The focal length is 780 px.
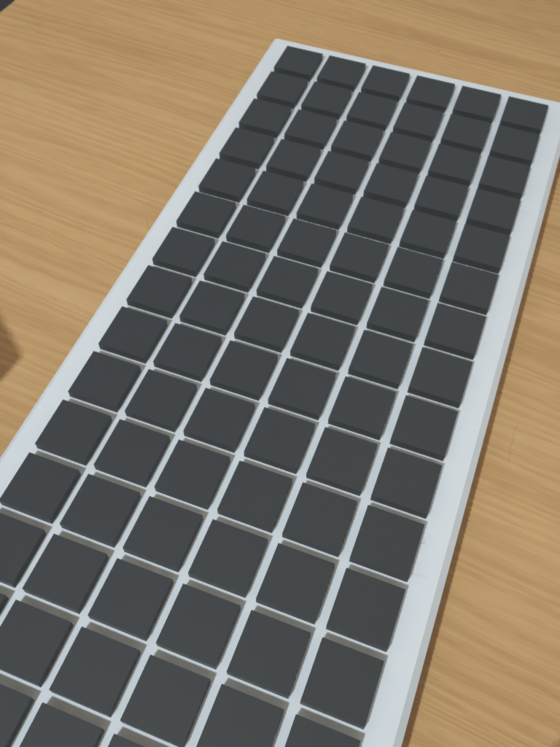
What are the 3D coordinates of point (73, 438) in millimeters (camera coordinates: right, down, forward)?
(-60, 19, 223)

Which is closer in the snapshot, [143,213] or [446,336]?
[446,336]

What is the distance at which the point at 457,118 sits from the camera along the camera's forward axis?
11.94 inches

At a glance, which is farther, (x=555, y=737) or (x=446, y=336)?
(x=446, y=336)

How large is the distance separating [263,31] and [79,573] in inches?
10.72

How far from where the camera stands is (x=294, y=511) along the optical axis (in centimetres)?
21.1

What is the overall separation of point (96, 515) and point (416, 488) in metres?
0.088

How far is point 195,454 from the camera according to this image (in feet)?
0.723

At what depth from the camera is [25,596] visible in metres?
0.201

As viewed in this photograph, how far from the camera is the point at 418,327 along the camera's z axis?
0.246 meters

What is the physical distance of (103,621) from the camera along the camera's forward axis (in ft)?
0.637

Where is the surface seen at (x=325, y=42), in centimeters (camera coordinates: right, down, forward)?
(2.1, -15.4, 36.0)

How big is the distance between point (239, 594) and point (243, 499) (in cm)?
2.6

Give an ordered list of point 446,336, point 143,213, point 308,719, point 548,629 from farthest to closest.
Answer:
point 143,213, point 446,336, point 548,629, point 308,719

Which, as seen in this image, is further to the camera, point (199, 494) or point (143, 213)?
point (143, 213)

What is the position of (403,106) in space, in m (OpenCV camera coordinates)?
(0.049, -0.106, 0.307)

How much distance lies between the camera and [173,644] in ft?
0.627

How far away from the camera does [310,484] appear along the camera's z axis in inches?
8.61

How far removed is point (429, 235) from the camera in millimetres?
268

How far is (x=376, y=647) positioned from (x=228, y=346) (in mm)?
99

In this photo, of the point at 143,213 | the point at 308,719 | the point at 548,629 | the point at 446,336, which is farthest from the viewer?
the point at 143,213

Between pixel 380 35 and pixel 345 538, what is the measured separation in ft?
0.841

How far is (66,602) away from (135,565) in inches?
0.75
